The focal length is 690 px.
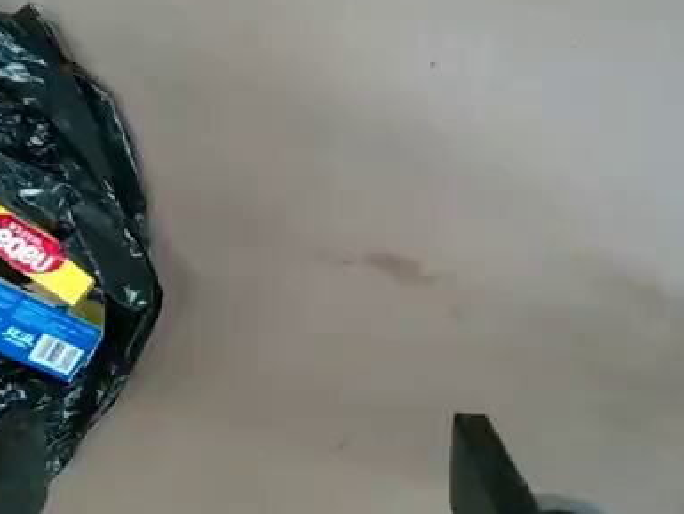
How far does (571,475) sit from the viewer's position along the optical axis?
866 mm

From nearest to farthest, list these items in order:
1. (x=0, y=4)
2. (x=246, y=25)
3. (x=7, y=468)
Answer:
(x=7, y=468), (x=0, y=4), (x=246, y=25)

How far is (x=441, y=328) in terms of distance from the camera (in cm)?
71.6

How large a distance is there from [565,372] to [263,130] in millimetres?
449

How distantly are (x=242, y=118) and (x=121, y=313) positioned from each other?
0.608 ft

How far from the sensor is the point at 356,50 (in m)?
0.569

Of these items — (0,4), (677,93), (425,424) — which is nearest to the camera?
(0,4)

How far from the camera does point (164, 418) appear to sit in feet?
2.156

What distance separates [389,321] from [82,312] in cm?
29.9

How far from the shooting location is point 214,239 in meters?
0.598

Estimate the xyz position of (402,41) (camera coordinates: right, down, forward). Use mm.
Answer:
(51, -183, 579)

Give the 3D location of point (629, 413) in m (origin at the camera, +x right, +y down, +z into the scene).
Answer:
(0.337, 0.183, 0.855)

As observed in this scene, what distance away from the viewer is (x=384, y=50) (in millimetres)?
577

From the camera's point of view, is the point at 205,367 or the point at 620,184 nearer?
the point at 205,367

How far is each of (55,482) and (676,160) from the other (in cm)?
69.0

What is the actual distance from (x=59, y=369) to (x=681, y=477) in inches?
31.04

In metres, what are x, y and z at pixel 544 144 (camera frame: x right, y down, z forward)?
(0.192, -0.107, 0.666)

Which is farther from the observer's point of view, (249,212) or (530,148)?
(530,148)

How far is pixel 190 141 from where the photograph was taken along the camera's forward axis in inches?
21.87

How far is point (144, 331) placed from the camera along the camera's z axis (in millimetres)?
540

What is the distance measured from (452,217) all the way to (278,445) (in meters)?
0.287

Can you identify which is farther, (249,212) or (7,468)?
(249,212)

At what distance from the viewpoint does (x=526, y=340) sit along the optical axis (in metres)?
0.758
